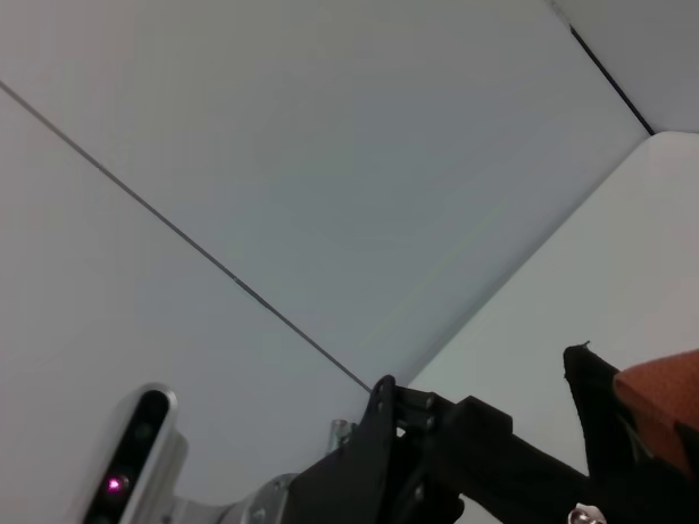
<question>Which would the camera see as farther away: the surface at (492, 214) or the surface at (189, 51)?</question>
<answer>surface at (492, 214)</answer>
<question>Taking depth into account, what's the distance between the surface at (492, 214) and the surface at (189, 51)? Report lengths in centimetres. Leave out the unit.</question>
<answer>34.5</answer>
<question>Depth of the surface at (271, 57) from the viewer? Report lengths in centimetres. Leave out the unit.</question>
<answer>63.3</answer>
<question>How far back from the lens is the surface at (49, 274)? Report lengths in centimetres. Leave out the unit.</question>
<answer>63.0</answer>
